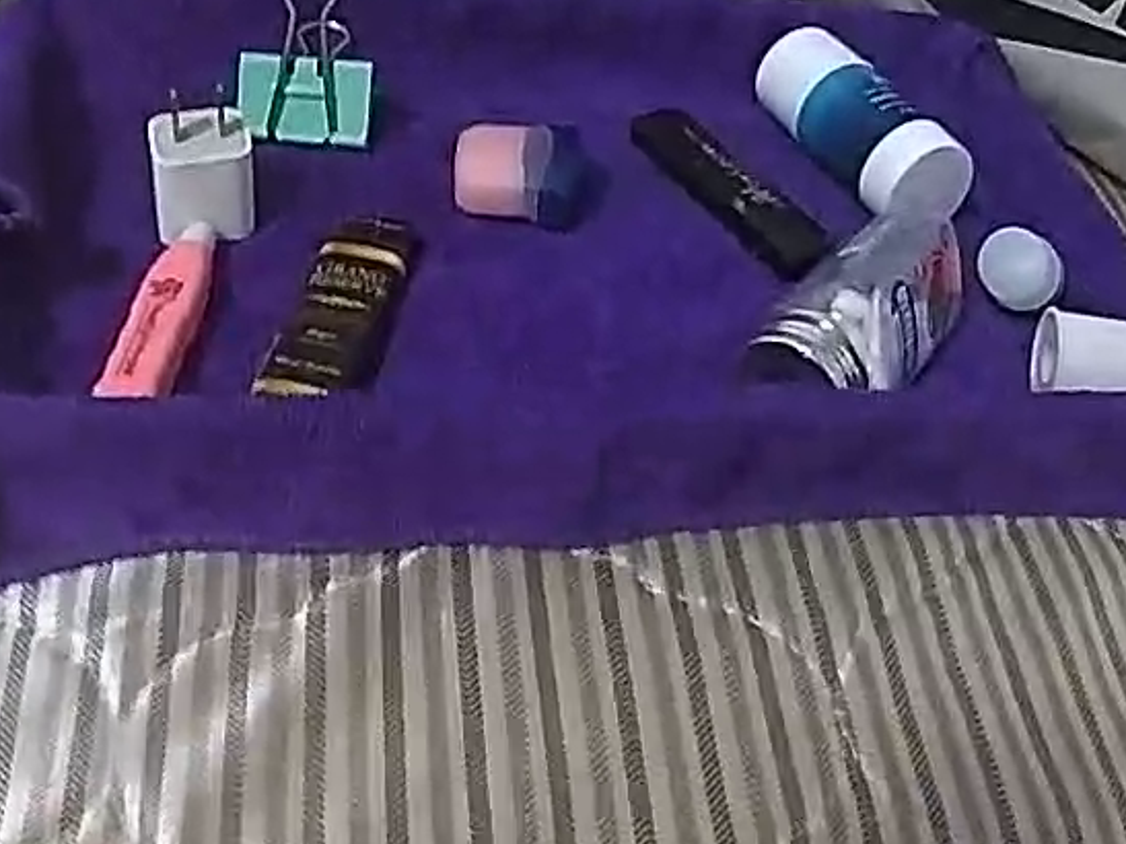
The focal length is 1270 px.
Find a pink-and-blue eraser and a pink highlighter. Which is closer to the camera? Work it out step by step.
Pink-and-blue eraser: at (517, 171), depth ≈ 34.7 cm
Pink highlighter: at (159, 313), depth ≈ 30.6 cm
Comparison: 30.6 < 34.7
Answer: pink highlighter
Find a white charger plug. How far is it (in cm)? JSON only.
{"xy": [198, 165], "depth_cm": 32.7}
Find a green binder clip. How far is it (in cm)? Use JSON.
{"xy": [309, 87], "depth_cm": 37.1}
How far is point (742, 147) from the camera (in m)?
0.394
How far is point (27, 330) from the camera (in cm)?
30.9
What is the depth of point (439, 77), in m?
0.404
